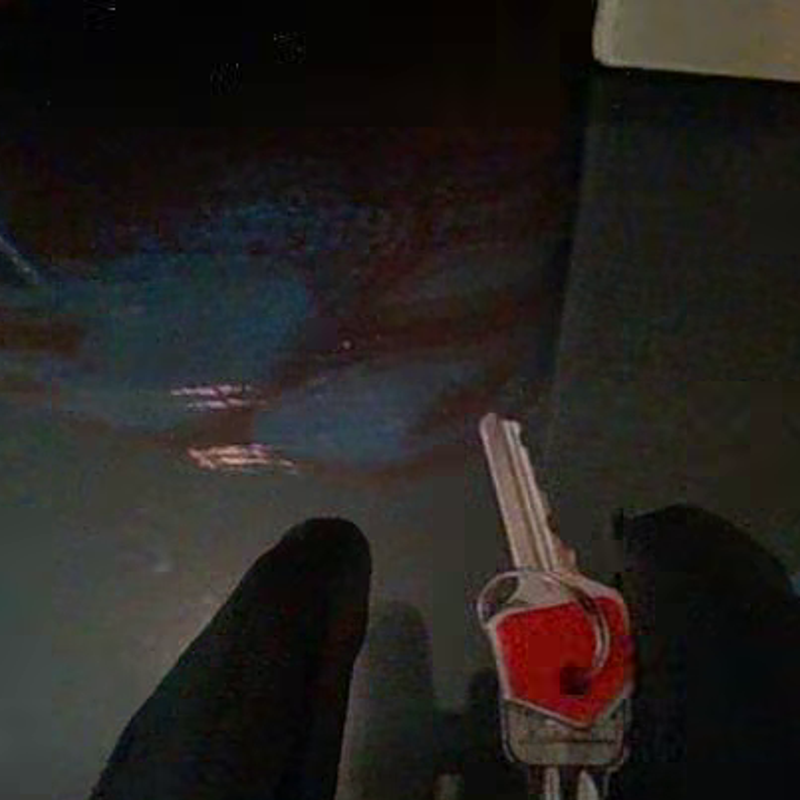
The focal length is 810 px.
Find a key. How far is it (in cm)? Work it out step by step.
Position in the image: (562, 729)
Edges: (500, 691), (631, 666)
Size in the image = √((631 − 500)² + (691 − 666)²) = 133 px
True size ≈ 1.7 cm
Distance from the camera = focal length × true size ÷ size in the image = 810 × 1.7 ÷ 133 = 10.4 cm
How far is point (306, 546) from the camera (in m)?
0.087
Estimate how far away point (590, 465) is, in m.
0.153
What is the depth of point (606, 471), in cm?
15.2
